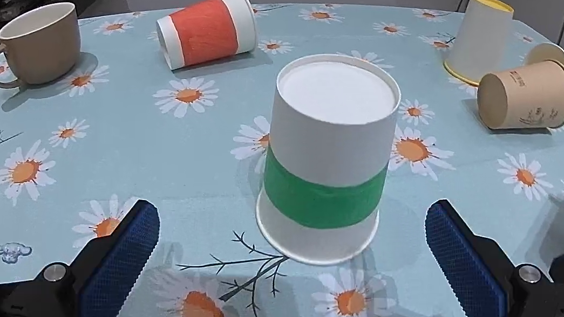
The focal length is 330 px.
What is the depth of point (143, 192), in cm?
19.7
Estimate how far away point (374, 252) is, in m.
0.172
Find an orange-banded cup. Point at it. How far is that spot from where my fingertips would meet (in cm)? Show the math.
Where the fingertips would meet: at (289, 197), depth ≈ 13.1 cm
Orange-banded cup: at (217, 27), depth ≈ 30.8 cm
Forward = object depth − fingertip depth = 30.8 − 13.1 = 17.7 cm
Right of the fingertips ≈ -6.9 cm
Down from the fingertips ≈ -11.4 cm
Total distance = √(forward² + right² + down²) = √(17.7² + (-6.9)² + (-11.4)²) = 22.2 cm
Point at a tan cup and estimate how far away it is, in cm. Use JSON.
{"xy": [41, 45], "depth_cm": 26.3}
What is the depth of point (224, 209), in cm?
19.2
